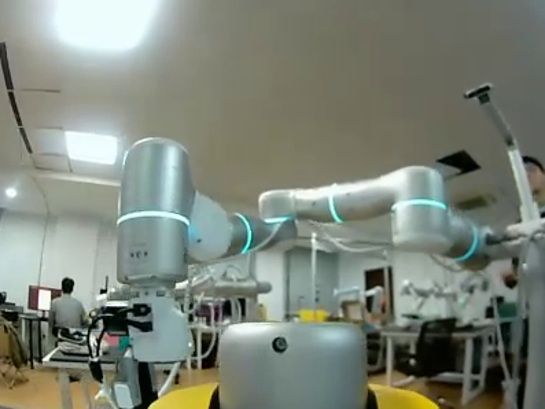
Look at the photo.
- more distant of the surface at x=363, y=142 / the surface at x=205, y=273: The surface at x=363, y=142
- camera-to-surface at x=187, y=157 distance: 0.40 m
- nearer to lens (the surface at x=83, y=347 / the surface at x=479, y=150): The surface at x=83, y=347
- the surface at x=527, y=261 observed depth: 0.60 m
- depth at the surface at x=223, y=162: 3.33 m
